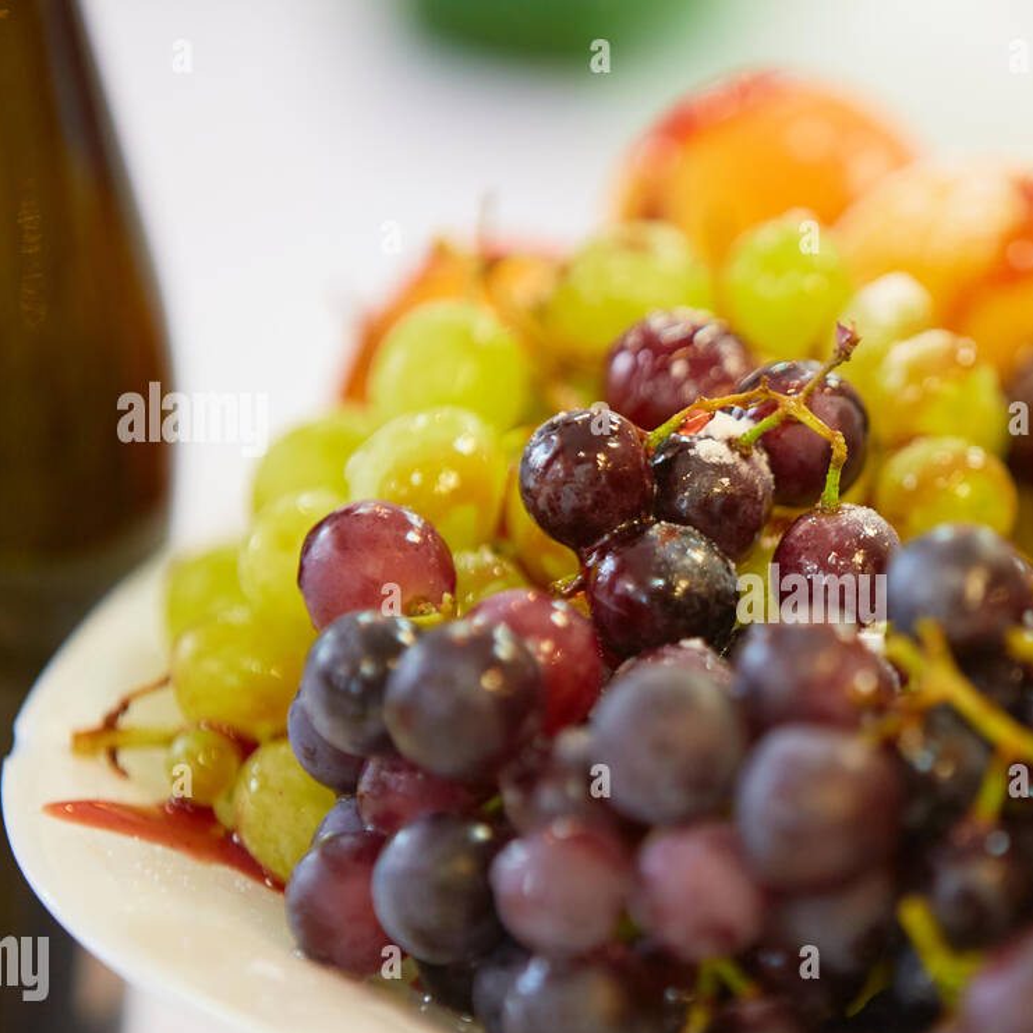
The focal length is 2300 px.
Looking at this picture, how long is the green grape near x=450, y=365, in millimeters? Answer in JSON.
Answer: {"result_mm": 22}
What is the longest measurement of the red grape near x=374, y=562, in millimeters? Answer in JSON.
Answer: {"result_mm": 17}
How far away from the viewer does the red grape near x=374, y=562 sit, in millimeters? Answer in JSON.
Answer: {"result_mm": 257}
